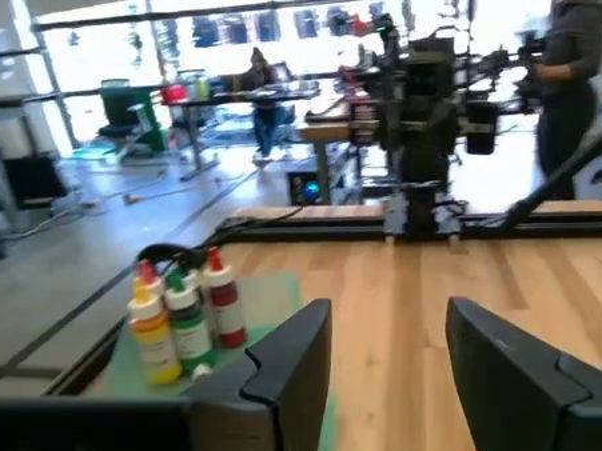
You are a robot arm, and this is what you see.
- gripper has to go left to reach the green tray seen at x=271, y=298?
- yep
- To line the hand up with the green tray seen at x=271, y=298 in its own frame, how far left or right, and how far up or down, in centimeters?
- 10.7 cm left and 17.9 cm down
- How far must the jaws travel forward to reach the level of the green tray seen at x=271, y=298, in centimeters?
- 36.2 cm
